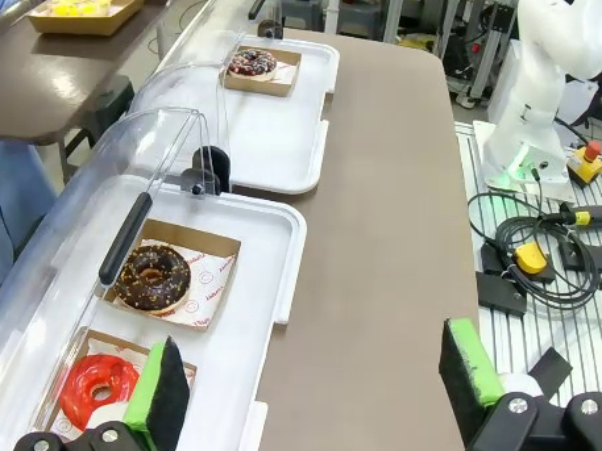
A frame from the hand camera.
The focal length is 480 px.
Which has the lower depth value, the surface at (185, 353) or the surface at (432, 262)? the surface at (185, 353)
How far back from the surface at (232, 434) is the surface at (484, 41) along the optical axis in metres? around 1.988 meters
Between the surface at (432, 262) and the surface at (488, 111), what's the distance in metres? around 2.192 meters
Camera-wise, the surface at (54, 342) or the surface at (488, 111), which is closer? the surface at (54, 342)
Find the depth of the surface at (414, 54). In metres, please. around 1.034 meters
